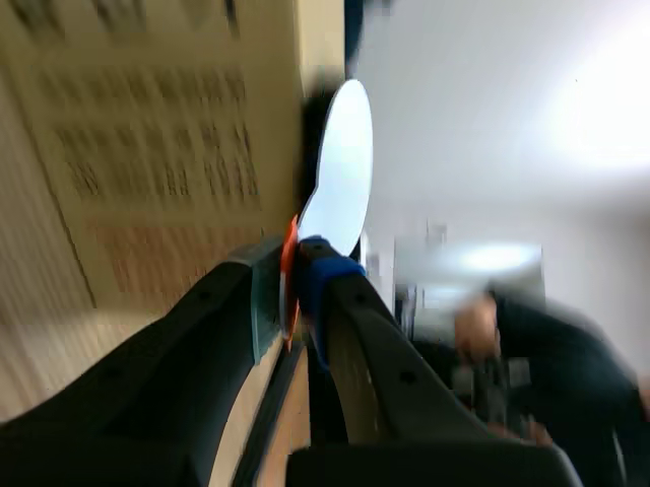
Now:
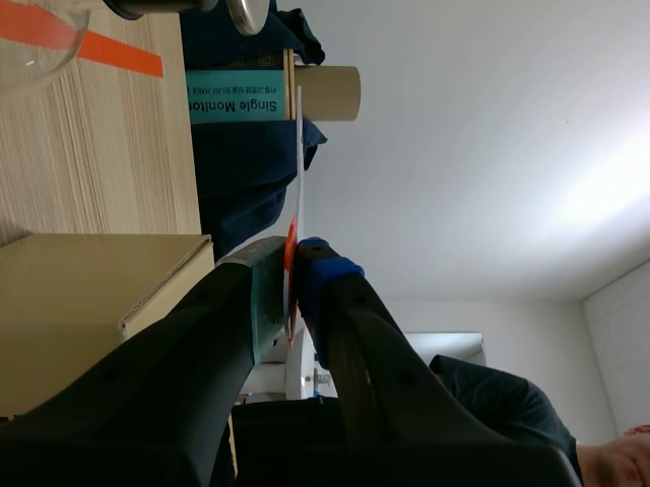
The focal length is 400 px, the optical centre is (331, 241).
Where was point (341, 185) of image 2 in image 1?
[404, 71]
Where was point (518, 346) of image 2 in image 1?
[577, 264]
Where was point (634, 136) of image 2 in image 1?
out of view
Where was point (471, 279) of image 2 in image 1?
[534, 190]
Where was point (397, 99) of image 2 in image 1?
out of view
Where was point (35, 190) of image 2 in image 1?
out of view
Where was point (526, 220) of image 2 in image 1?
[611, 117]
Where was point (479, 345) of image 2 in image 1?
[538, 260]
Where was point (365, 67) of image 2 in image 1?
out of view
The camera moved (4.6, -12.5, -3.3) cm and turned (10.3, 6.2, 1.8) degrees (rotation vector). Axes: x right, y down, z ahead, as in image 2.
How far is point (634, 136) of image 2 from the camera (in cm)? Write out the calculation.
In image 1: out of view, so can't triangulate
Depth by eye ≈ 118.4 cm
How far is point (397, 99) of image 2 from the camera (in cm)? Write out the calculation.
In image 1: out of view, so can't triangulate
Depth by eye ≈ 111.3 cm
